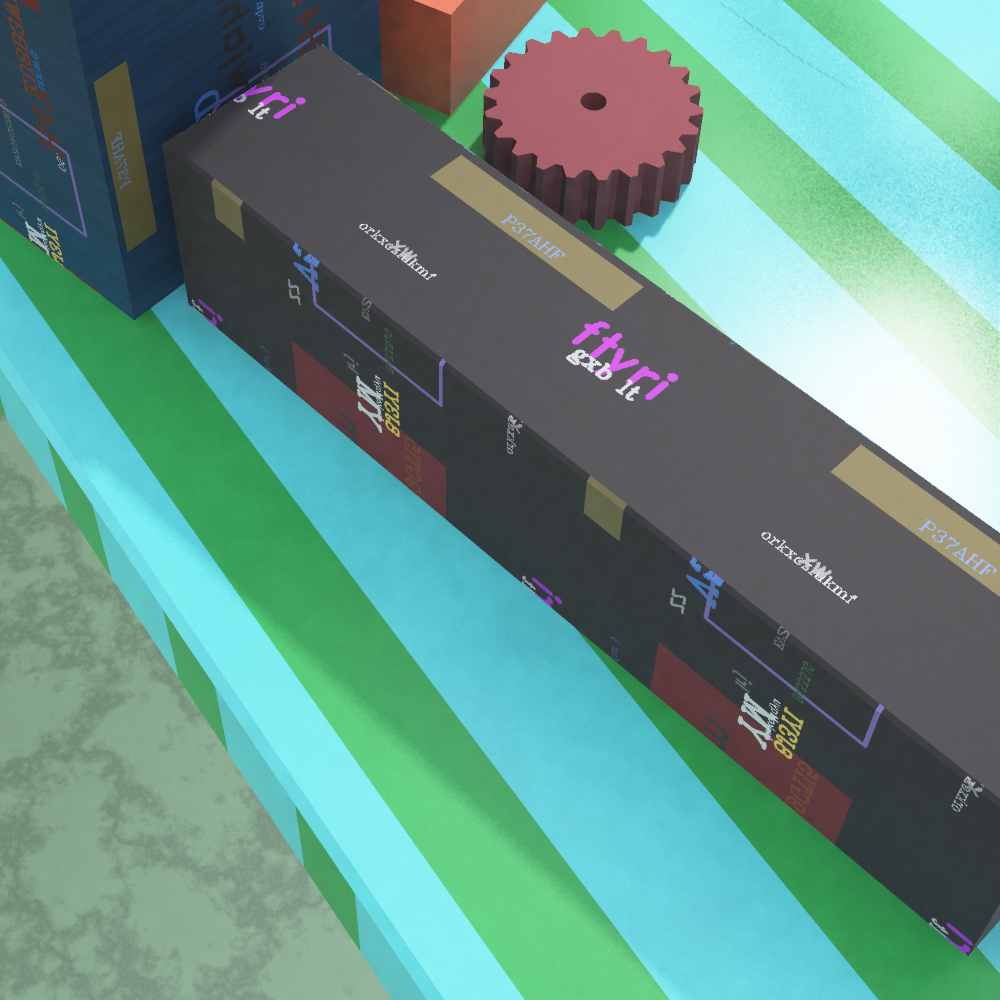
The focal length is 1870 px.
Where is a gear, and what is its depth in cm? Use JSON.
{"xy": [593, 126], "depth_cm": 40.1}
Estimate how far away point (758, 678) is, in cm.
30.6
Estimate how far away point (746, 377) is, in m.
0.321
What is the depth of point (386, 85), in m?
0.427
